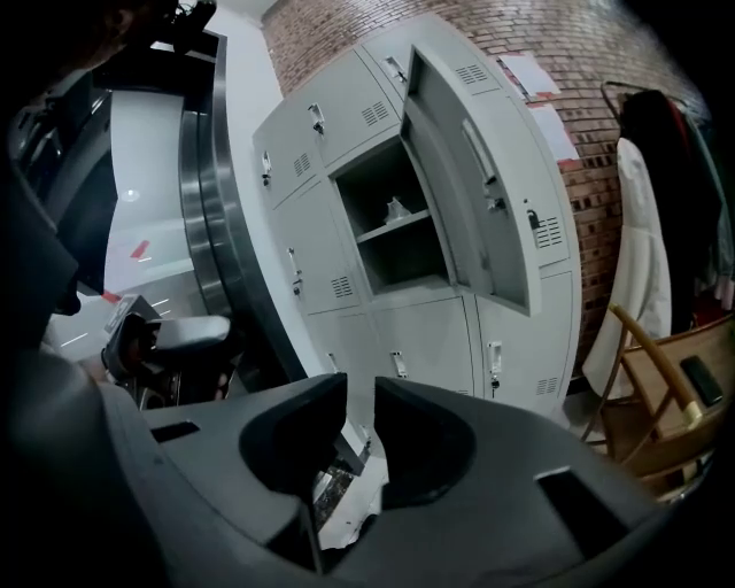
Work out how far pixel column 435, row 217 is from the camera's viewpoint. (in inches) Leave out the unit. 15.1
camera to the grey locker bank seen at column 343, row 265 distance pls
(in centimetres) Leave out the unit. 54.3
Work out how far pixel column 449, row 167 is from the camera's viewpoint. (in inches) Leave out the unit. 9.4
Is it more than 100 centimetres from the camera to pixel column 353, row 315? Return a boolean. False
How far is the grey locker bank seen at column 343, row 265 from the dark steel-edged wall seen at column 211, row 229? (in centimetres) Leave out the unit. 61.6
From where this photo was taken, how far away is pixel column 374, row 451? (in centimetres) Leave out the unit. 81.8
